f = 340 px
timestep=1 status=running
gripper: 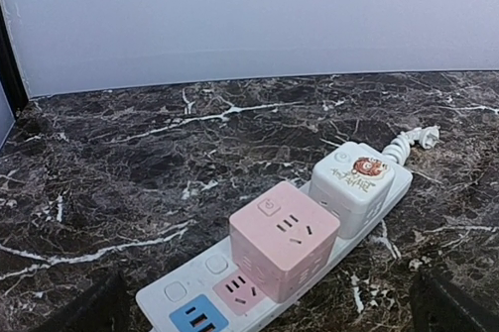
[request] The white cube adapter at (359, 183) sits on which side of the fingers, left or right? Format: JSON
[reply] {"estimate": "right"}
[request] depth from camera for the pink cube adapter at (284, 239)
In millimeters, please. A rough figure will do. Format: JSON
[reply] {"estimate_mm": 219}
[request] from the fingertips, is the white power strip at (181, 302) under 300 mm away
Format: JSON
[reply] {"estimate": true}
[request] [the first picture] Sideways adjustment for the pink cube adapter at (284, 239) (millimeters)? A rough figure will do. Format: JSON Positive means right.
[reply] {"right_mm": 9}
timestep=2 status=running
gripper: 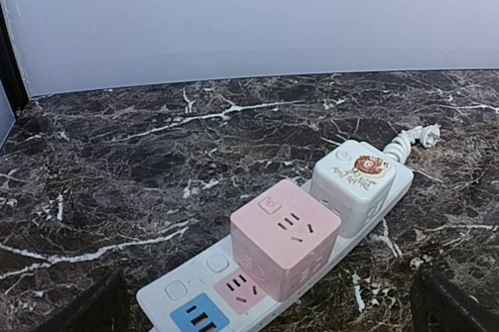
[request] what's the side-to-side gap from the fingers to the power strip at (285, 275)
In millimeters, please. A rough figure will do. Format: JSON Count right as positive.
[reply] {"right_mm": 9}
